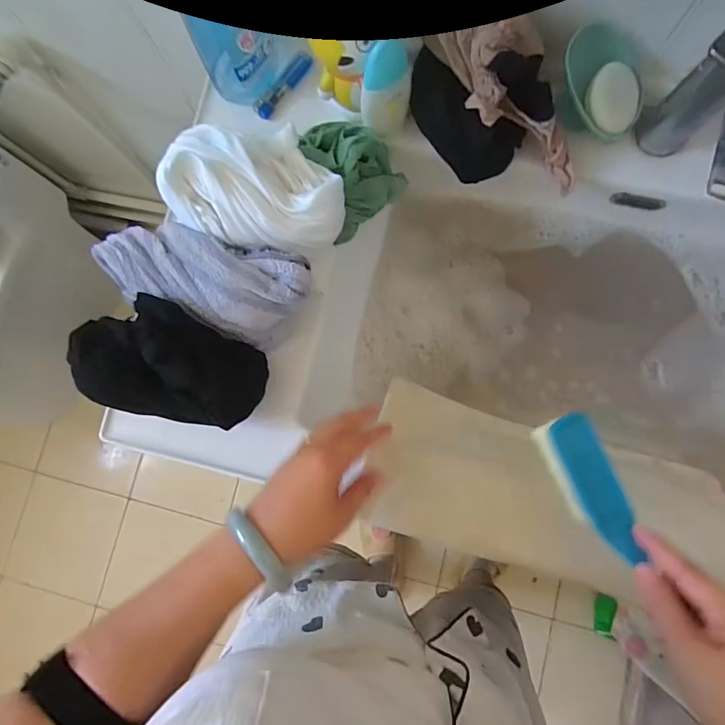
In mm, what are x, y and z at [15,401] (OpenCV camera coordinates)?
(-955, 108, 1205)

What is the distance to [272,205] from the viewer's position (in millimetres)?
373

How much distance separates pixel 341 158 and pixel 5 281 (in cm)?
94.6

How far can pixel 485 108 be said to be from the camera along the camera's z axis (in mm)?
398

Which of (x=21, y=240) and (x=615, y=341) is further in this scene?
(x=21, y=240)

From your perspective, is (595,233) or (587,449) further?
(595,233)

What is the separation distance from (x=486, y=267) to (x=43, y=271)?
106.7 cm

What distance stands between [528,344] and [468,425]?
125 millimetres

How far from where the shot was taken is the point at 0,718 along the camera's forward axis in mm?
235

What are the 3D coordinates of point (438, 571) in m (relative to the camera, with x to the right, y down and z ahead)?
(0.199, 0.552, 1.154)

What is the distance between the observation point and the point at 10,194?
91.2cm

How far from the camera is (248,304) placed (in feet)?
1.264

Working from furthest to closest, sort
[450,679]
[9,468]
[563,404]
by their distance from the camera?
[9,468], [563,404], [450,679]

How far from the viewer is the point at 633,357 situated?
502 mm

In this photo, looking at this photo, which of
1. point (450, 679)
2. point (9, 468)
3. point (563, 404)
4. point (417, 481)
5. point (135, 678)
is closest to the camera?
point (135, 678)

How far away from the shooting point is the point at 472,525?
0.416 m

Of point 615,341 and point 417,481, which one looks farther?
point 615,341

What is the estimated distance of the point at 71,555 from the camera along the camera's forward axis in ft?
4.474

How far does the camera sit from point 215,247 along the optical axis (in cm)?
37.5

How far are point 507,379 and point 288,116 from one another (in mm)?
395

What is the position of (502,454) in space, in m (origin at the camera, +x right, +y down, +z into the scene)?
(0.144, 0.095, 0.448)

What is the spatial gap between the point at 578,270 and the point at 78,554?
1612mm

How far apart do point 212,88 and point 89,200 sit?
0.908 m
